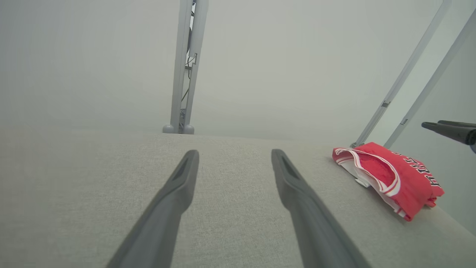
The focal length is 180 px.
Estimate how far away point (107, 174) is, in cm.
24.9
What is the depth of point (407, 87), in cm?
87.4
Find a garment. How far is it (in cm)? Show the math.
Pixel: (397, 175)
Endpoints: (357, 147), (433, 206)
Apparent size = sqrt((433 - 357)**2 + (206 - 147)**2) = 96 px
Actual size ~ 20.1 cm
Depth = focal length * actual size / apparent size = 180 * 20.1 / 96 = 37.7 cm
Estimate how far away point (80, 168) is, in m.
0.247
